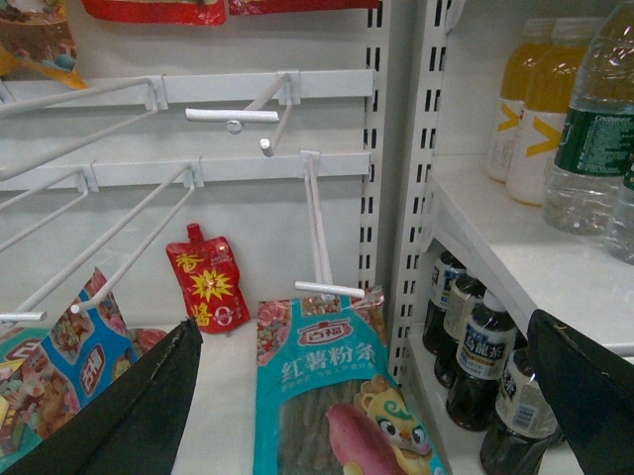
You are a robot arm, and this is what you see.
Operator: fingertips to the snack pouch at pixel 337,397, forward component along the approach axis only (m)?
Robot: 0.234 m
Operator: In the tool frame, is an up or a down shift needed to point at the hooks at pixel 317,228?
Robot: Down
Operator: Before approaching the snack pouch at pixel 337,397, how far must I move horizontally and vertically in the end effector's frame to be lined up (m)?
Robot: Right by 0.006 m and down by 0.313 m
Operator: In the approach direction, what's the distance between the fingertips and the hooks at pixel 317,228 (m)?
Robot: 0.225 m
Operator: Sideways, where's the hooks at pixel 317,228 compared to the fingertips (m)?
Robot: Left by 0.014 m
